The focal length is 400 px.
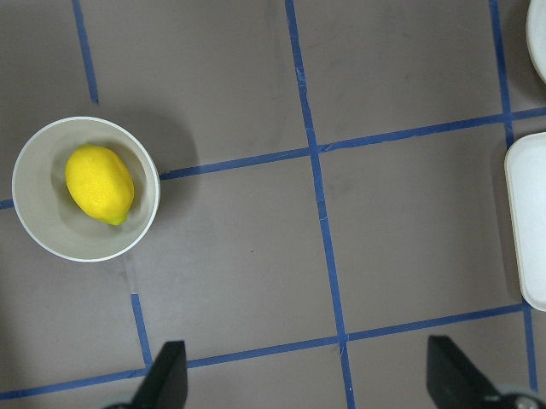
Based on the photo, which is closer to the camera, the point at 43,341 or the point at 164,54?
the point at 164,54

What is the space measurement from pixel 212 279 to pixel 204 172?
131 mm

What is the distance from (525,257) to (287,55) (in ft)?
1.251

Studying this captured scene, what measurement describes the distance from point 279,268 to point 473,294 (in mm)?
246

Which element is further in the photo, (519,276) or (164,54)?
(519,276)

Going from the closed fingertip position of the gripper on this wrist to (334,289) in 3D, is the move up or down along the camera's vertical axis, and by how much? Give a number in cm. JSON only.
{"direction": "down", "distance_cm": 4.8}

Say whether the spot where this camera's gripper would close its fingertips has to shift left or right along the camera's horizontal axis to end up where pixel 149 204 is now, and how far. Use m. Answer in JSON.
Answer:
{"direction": "left", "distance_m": 0.154}

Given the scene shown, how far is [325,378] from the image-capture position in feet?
1.655

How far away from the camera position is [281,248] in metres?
0.487

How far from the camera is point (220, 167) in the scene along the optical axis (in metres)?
0.476

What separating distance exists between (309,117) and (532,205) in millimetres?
295

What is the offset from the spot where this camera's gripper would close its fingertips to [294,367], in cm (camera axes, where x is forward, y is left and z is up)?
(34.2, -1.3, -14.9)

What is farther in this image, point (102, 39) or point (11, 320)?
point (11, 320)

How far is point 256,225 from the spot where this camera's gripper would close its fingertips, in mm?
327

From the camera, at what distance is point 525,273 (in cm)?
49.2

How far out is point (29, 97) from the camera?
0.464m

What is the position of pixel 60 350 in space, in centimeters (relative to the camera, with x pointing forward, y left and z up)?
(49.5, 26.8, -18.3)

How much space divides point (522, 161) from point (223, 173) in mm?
362

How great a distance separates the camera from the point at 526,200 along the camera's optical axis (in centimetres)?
48.4

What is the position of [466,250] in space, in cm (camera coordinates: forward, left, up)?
(49.2, -23.7, -5.8)

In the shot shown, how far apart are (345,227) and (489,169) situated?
0.615 ft

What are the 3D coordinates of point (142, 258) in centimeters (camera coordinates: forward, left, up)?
(48.6, 16.2, -6.6)

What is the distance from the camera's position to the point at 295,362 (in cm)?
50.1

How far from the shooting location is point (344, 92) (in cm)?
47.0

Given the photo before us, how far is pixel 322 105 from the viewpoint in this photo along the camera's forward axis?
470 millimetres
